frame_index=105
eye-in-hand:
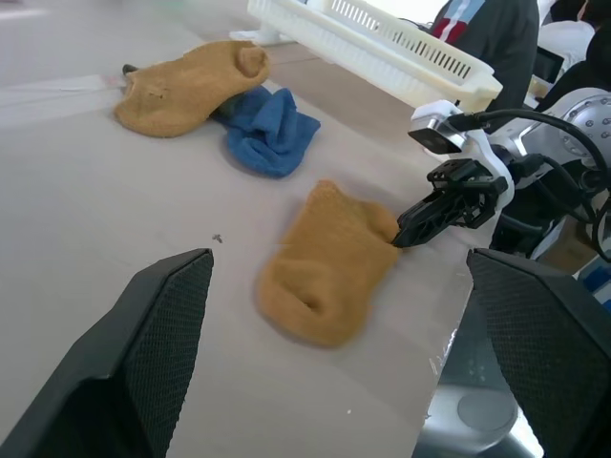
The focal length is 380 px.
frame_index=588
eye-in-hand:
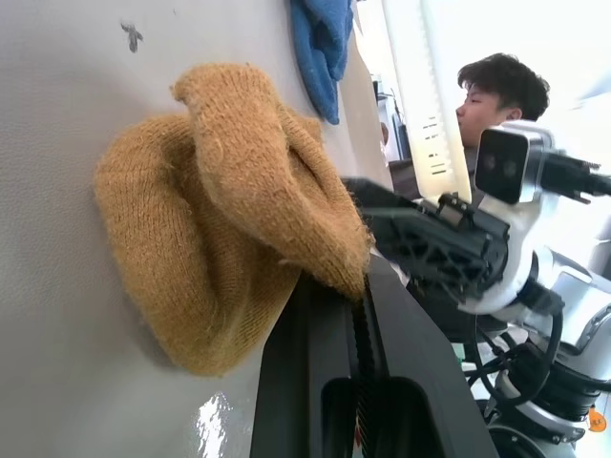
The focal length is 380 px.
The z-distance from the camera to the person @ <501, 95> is 35.6 inches.
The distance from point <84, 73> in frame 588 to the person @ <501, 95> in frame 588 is 40.1 inches.
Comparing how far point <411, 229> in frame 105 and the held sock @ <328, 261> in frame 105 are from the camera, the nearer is the held sock @ <328, 261> in frame 105.
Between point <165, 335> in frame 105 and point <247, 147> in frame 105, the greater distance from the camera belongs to point <247, 147> in frame 105.
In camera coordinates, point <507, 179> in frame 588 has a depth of 8.2 inches.
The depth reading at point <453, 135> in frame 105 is 12.4 inches.
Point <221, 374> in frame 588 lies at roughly 4.0 inches from the camera.
